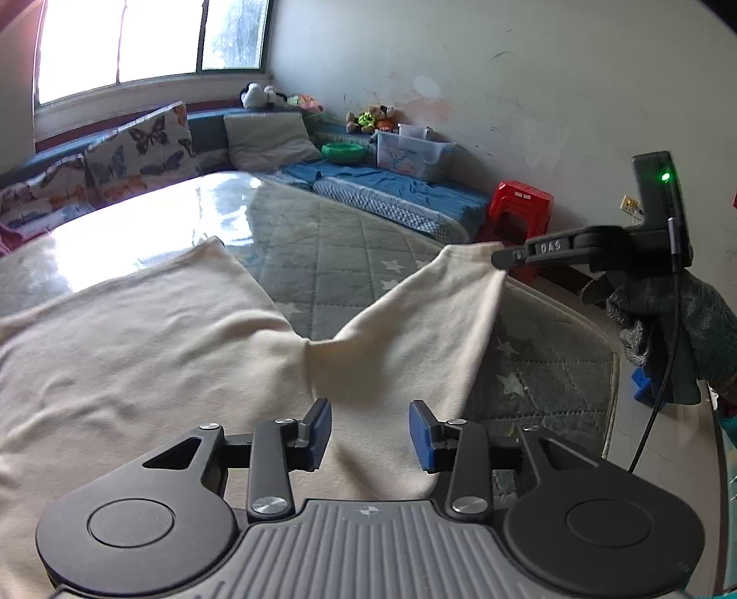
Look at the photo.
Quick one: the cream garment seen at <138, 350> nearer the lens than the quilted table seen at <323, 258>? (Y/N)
Y
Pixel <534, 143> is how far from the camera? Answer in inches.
60.4 in
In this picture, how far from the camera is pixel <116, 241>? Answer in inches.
12.8 in
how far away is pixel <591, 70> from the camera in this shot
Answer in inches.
44.4 in
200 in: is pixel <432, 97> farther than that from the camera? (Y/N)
N
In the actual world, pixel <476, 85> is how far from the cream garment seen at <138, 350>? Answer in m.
2.093 m
